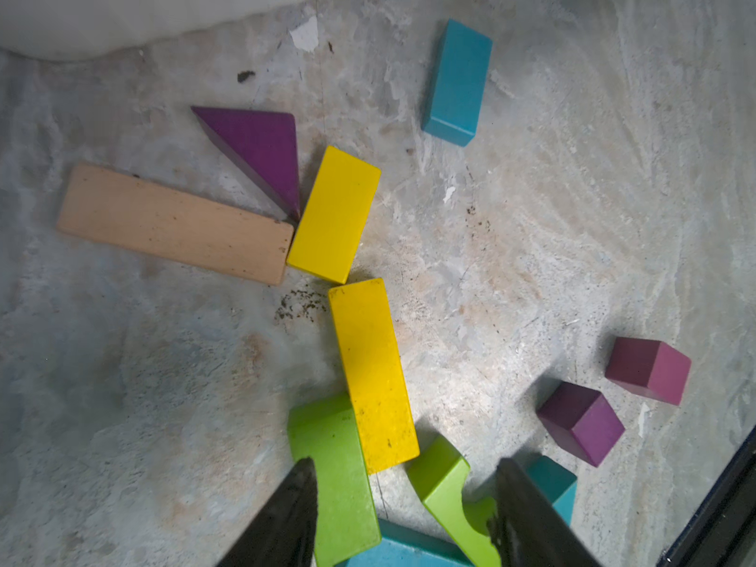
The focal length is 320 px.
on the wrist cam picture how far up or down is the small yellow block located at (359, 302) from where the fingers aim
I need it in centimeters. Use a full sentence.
In the gripper frame, the small yellow block located at (359, 302)'s up/down displacement from the approach line is 0.9 centimetres up.

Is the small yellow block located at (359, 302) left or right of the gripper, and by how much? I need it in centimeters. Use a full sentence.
To line the gripper up with the small yellow block located at (359, 302), it needs to move 2.3 centimetres left.

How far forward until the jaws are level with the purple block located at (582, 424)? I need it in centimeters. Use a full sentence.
Only counting the approach direction, the purple block located at (582, 424) is forward of the fingertip plane by 6.5 centimetres.

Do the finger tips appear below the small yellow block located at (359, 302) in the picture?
Yes.

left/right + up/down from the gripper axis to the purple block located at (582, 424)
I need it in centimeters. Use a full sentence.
Aligning the claw with the purple block located at (582, 424) in the gripper's own frame takes 9.9 centimetres right and 5.6 centimetres down.

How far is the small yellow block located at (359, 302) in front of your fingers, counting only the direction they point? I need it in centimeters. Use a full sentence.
Along the gripper's pointing direction, the small yellow block located at (359, 302) lies ahead of the fingertips by 7.9 centimetres.

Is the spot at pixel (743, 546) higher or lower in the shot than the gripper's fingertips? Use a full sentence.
In the shot, the spot at pixel (743, 546) appears lower than the gripper's fingertips.

